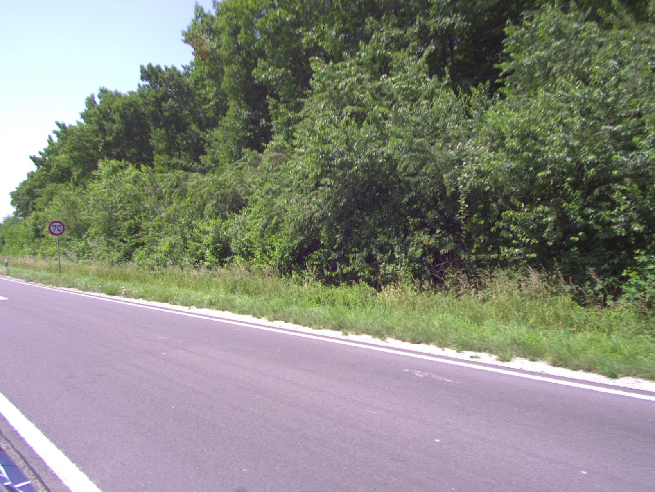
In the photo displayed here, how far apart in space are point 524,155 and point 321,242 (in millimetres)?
7598

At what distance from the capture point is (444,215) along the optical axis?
12.6 metres

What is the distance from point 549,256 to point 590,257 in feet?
3.43

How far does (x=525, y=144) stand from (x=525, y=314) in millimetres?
3845

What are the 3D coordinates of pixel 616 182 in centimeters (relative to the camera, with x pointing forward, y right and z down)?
(896, 617, -133)

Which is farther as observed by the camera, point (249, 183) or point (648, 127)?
point (249, 183)

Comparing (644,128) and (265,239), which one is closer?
(644,128)

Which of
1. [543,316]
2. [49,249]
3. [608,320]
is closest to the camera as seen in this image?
[608,320]

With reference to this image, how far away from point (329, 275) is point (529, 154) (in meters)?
6.73

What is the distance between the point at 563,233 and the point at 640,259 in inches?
66.3

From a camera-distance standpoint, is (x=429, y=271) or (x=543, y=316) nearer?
(x=543, y=316)

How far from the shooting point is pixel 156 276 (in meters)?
17.4

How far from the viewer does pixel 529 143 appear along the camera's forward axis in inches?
354

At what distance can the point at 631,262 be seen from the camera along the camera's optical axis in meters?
8.90

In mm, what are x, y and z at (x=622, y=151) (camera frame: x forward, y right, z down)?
(9795, 6886, -2141)

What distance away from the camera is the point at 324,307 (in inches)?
378

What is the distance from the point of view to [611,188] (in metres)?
8.93

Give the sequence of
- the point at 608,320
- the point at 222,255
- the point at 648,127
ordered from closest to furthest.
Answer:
the point at 608,320
the point at 648,127
the point at 222,255

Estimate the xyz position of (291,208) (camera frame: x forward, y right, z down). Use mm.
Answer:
(15784, -1425, -1419)

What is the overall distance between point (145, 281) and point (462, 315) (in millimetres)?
12442

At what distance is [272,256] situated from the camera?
48.9 ft

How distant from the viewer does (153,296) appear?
1241 cm

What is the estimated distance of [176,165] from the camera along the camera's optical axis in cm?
3858
